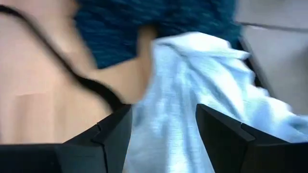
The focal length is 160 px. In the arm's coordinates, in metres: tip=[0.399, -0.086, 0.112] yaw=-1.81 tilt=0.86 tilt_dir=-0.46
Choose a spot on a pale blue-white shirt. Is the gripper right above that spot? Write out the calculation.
Pale blue-white shirt: at (192, 72)
Where the gripper would land: (145, 133)
Offset right in the picture ≈ 0.059 m
Offset up in the picture ≈ 0.081 m
Picture right, in the arm's axes = (cos(yaw), sin(yaw)) = (cos(-1.81), sin(-1.81)) = (-0.237, -0.972)
Picture up, in the arm's axes = (-sin(yaw), cos(yaw)) = (0.972, -0.237)
Move = offset right × picture right + offset up × picture up = 0.059 × (-0.237, -0.972) + 0.081 × (0.972, -0.237) = (0.065, -0.077) m
Target = tip + move = (0.399, -0.086) + (0.065, -0.077) = (0.464, -0.163) m
Distance to move = √(0.065² + (-0.077)²) = 0.101 m
Lined up (within 0.02 m)? 0.101 ≥ 0.02, so no
